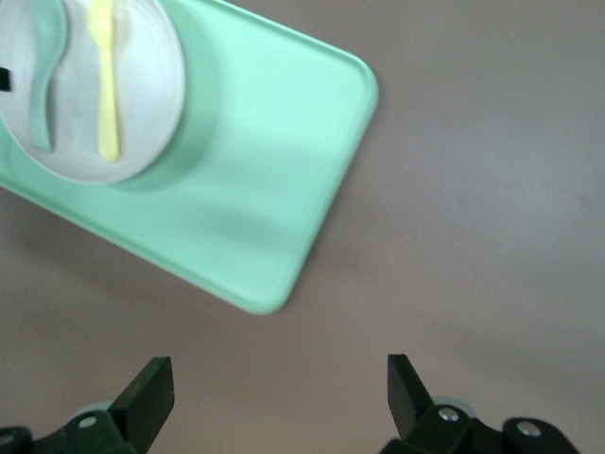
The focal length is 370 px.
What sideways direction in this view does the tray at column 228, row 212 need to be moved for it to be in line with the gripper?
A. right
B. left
A. right
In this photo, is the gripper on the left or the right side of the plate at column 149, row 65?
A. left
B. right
B. right
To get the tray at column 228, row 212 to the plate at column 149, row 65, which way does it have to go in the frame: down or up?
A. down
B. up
B. up
